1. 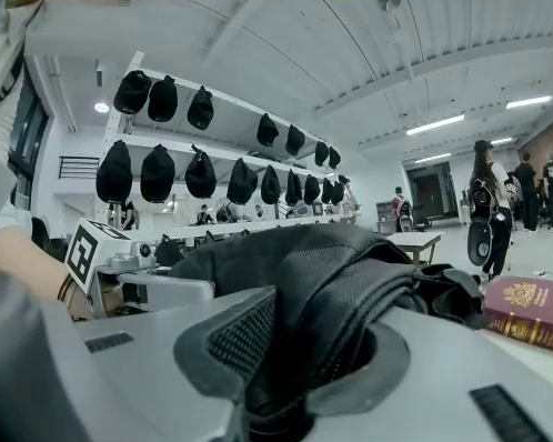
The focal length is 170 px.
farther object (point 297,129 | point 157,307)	Point 297,129
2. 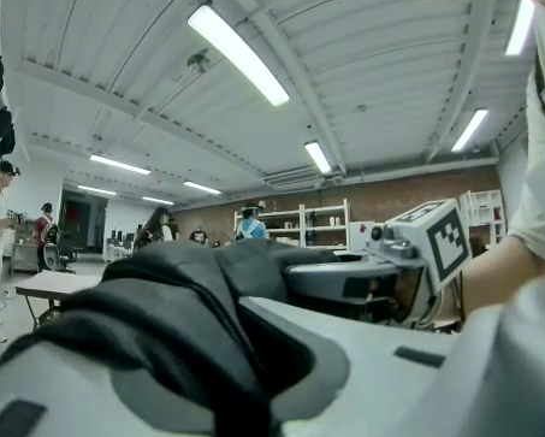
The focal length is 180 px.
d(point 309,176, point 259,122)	2.11 metres
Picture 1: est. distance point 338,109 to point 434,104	2.08 metres
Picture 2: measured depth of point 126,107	1.59 metres
